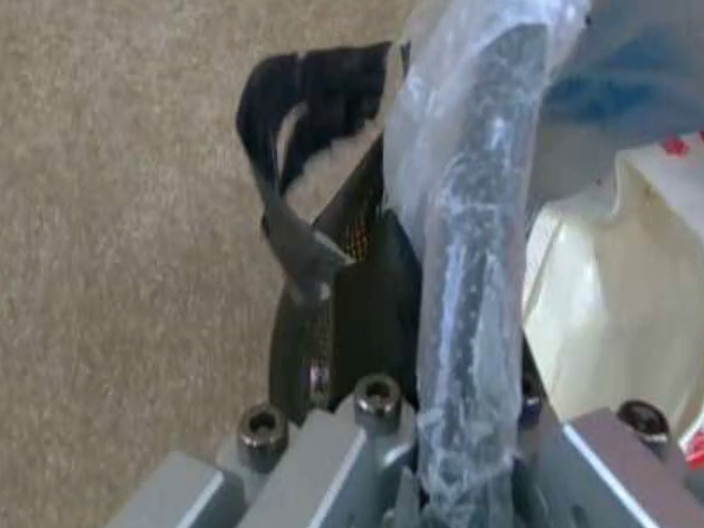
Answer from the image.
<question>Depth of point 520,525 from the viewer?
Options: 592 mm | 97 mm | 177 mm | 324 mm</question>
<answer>97 mm</answer>
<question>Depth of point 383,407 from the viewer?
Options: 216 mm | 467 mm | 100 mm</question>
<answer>100 mm</answer>
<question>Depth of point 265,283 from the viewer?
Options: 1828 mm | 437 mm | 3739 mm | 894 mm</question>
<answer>437 mm</answer>
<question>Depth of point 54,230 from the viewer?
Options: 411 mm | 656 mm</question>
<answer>411 mm</answer>
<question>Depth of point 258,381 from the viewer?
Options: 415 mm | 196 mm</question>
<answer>415 mm</answer>
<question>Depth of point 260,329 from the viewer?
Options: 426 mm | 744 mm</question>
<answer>426 mm</answer>
